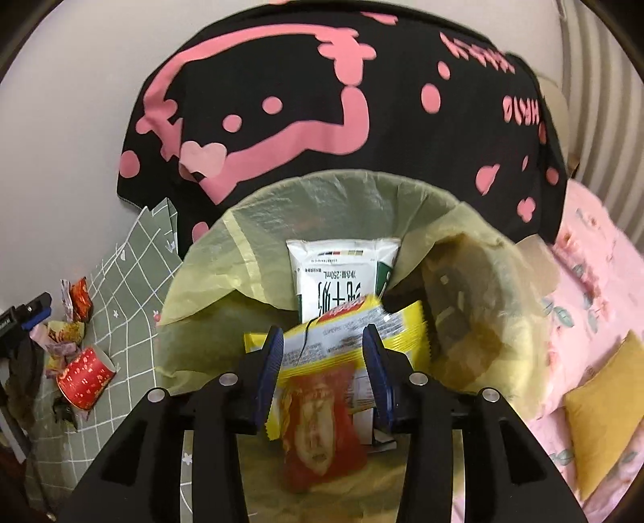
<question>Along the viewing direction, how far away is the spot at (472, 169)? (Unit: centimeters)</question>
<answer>About 35.9 cm from the camera.</answer>
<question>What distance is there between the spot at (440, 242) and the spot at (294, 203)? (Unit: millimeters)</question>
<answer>Just about 112 mm.</answer>
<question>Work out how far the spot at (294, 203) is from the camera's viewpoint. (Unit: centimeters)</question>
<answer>18.9 cm, roughly.</answer>
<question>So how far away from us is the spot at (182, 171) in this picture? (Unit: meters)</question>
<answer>I'd estimate 0.234 m.</answer>
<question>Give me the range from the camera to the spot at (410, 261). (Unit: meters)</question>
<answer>Somewhere near 0.151 m.</answer>
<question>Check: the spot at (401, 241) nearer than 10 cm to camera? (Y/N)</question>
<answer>N.</answer>
